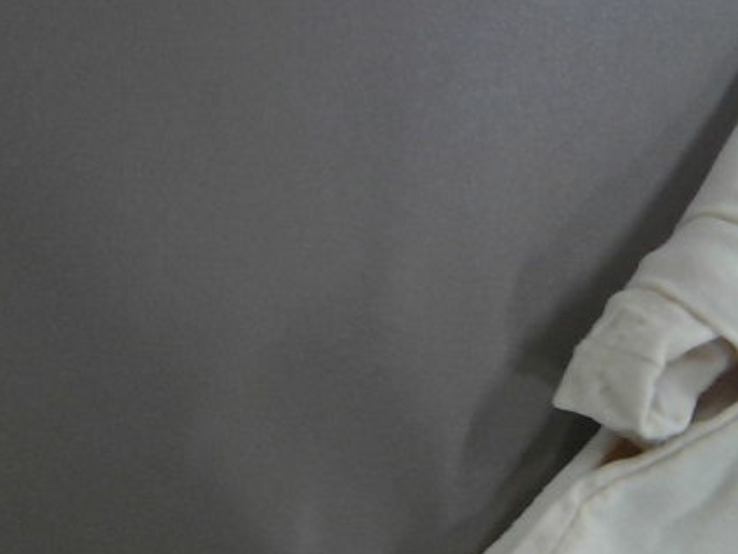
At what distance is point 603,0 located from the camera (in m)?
0.188

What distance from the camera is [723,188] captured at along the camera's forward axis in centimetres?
17.8

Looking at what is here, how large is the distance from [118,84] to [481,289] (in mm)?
84

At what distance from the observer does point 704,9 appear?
19.8 cm

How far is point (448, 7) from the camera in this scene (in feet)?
0.575

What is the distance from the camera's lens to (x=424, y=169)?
171 mm

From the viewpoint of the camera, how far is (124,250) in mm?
152

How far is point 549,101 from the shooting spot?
7.15 inches

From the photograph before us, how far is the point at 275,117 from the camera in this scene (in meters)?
0.162

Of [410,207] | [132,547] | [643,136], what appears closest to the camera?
[132,547]

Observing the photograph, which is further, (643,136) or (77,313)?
(643,136)

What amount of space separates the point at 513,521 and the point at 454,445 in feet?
0.073

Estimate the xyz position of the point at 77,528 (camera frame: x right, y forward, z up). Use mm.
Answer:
(-53, 145, -46)

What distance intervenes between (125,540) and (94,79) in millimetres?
86

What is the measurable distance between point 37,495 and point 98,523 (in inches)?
0.46

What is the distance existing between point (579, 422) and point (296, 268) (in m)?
0.073

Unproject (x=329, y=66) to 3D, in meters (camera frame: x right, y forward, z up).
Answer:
(-0.008, 0.166, 0.043)

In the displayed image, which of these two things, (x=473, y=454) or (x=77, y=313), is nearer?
(x=77, y=313)

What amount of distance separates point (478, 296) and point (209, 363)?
0.192ft

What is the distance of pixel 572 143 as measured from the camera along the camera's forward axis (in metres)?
0.183

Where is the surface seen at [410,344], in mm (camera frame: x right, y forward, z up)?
(9, 168, -14)

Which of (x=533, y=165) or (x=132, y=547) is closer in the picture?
(x=132, y=547)

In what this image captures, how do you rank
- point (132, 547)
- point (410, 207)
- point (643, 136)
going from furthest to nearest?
point (643, 136) → point (410, 207) → point (132, 547)
